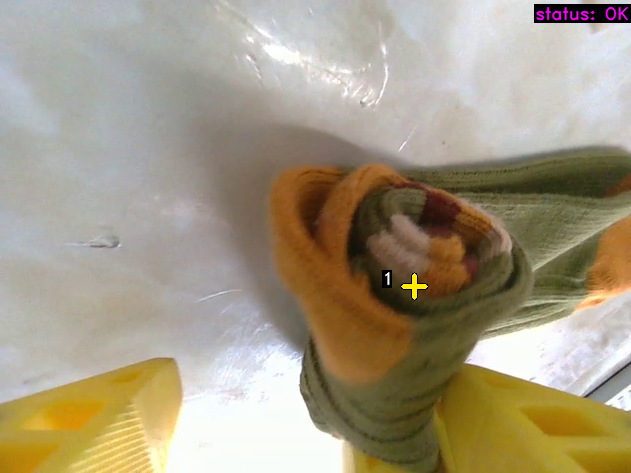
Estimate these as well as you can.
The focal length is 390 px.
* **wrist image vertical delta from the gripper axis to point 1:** Up 1 in.
